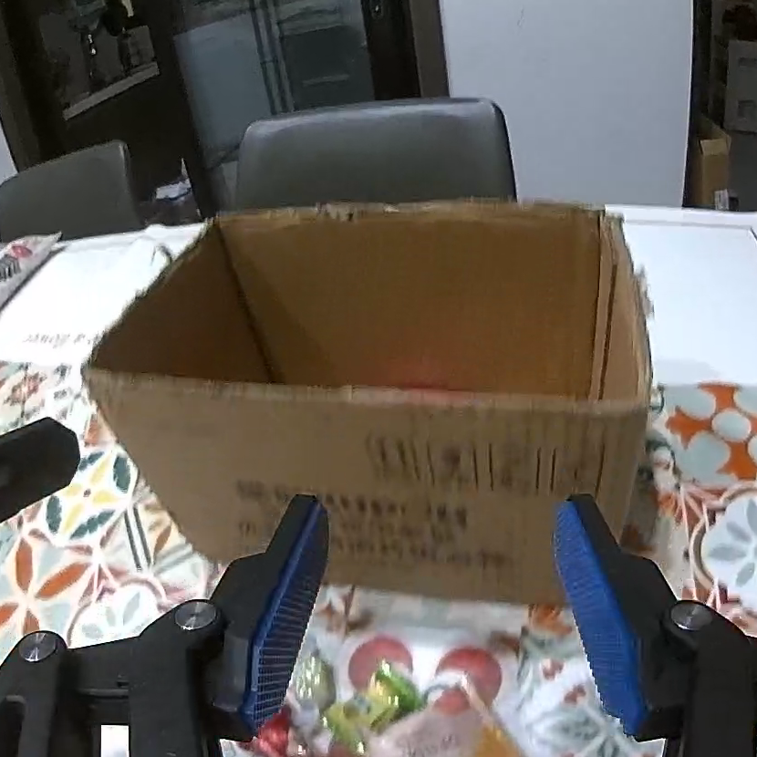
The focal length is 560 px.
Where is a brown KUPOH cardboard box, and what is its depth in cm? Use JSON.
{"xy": [445, 368], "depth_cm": 35.4}
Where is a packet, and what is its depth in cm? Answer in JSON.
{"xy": [451, 742], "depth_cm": 19.9}
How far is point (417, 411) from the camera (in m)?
0.18
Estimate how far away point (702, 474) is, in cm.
31.7
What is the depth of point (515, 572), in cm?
23.9
